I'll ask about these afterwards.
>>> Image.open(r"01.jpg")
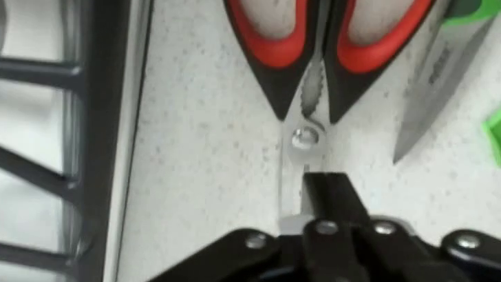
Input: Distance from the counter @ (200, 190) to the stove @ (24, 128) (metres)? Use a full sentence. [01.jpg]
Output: Going straight from the stove @ (24, 128) to the counter @ (200, 190) covers 0.114 m.
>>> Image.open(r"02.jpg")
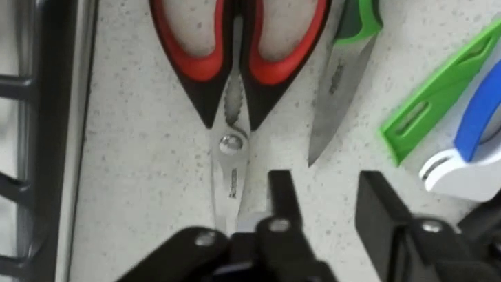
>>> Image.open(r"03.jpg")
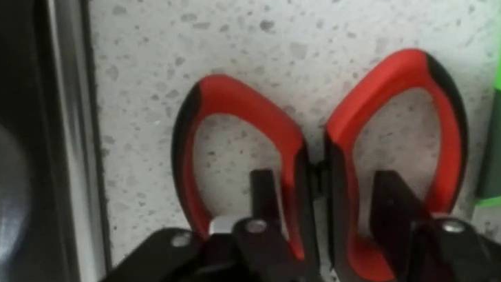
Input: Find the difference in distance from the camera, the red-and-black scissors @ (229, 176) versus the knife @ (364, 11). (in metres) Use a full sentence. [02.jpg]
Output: The depth gap between the knife @ (364, 11) and the farther red-and-black scissors @ (229, 176) is 0.064 m.
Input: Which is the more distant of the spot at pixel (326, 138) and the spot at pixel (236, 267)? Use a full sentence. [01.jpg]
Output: Between the spot at pixel (326, 138) and the spot at pixel (236, 267), the one lying at greater depth is the spot at pixel (326, 138).
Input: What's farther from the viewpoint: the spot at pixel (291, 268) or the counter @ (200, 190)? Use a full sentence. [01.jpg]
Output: Between the spot at pixel (291, 268) and the counter @ (200, 190), the object deeper in the scene is the counter @ (200, 190).
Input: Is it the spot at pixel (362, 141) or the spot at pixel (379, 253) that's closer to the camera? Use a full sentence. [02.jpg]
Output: Measured from the camera, the closer of the spot at pixel (362, 141) and the spot at pixel (379, 253) is the spot at pixel (379, 253).
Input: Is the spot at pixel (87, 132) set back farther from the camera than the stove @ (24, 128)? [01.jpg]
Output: No.
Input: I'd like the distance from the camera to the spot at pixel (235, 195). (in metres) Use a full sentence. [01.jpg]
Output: Looking through the camera, the spot at pixel (235, 195) is about 0.302 m away.
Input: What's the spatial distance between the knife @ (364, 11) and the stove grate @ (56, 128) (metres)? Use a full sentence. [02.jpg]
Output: The distance separating the knife @ (364, 11) and the stove grate @ (56, 128) is roughly 0.169 m.
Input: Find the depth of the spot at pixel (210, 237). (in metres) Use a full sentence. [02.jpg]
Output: Measured from the camera, the spot at pixel (210, 237) is 0.121 m away.
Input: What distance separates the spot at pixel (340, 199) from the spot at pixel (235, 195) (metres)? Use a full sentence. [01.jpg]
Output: Going straight from the spot at pixel (340, 199) to the spot at pixel (235, 195) covers 0.161 m.
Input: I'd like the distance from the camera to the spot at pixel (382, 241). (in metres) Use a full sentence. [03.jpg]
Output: The range from the camera to the spot at pixel (382, 241) is 0.166 m.
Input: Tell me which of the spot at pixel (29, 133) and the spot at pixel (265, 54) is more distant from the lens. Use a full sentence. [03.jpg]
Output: Between the spot at pixel (29, 133) and the spot at pixel (265, 54), the one lying at greater depth is the spot at pixel (265, 54).
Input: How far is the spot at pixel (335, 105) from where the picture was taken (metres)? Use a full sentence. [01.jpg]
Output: The distance from the camera to the spot at pixel (335, 105) is 0.249 m.
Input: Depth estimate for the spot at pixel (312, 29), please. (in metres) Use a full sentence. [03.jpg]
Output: The distance from the camera to the spot at pixel (312, 29) is 0.150 m.
